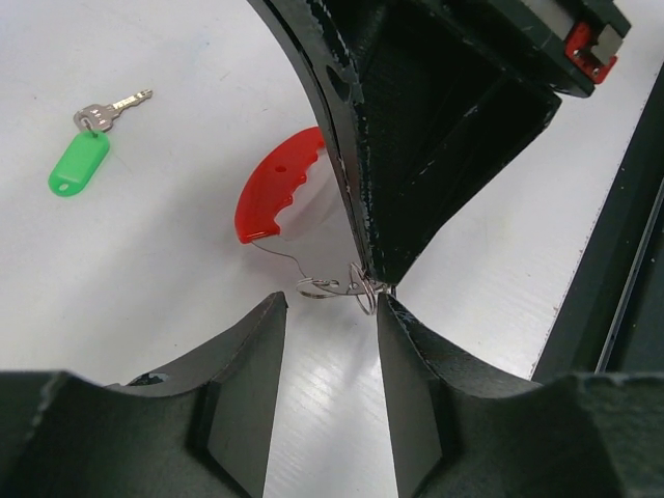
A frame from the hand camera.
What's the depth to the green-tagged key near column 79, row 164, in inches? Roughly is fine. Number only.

10

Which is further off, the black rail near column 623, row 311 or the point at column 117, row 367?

black rail near column 623, row 311

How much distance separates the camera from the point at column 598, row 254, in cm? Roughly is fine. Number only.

25

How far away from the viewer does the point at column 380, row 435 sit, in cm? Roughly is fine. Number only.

20

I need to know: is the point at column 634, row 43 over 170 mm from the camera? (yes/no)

yes

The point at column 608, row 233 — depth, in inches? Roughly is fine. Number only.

10

